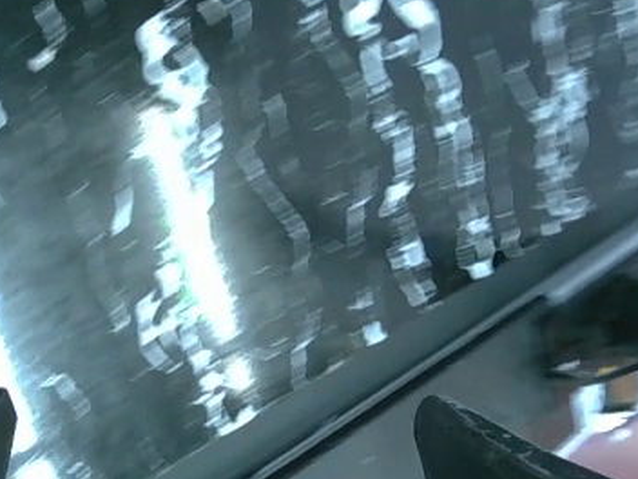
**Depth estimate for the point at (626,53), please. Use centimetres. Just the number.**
59.7

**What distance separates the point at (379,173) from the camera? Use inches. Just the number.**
16.6

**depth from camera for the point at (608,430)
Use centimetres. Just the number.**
60.2

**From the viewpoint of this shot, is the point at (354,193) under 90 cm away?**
Yes.

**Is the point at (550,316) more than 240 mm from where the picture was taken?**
Yes.

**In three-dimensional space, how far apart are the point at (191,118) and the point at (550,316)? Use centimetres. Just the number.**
32.3

